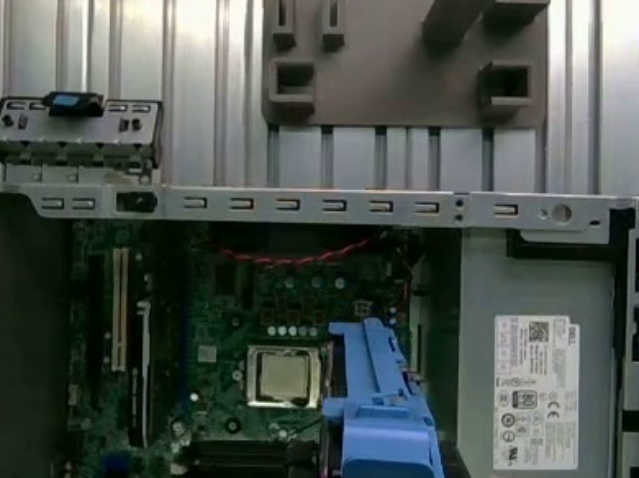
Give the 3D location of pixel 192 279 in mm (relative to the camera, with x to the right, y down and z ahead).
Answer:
(-90, 28, 465)

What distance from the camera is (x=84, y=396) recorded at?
1.541 ft

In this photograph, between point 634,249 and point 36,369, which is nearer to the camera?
point 634,249

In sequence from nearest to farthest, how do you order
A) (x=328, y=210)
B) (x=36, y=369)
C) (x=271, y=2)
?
1. (x=328, y=210)
2. (x=36, y=369)
3. (x=271, y=2)

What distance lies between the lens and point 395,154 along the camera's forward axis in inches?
18.70

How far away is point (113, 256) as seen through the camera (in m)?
0.458

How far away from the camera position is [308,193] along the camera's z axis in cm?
30.7

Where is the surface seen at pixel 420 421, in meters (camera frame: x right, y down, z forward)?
(0.021, 0.038, 0.136)

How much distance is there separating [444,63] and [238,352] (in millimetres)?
257

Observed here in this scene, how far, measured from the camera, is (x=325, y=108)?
46.9 centimetres

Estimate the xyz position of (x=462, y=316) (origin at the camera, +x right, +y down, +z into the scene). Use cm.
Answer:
(7.2, 3.9, 32.3)

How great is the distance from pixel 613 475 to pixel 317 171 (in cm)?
27.3

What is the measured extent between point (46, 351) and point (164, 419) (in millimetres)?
88

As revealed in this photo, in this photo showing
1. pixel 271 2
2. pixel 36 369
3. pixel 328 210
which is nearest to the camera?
pixel 328 210

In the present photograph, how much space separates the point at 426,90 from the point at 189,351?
0.834ft

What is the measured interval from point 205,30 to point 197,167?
4.03 inches

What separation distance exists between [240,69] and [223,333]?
0.633 ft

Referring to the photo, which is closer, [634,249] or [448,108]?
[634,249]

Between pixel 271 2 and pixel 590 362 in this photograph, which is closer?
pixel 590 362

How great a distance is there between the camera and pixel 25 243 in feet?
1.227

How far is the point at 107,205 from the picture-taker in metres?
0.310

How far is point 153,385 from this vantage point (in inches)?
15.75

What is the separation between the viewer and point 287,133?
0.476m
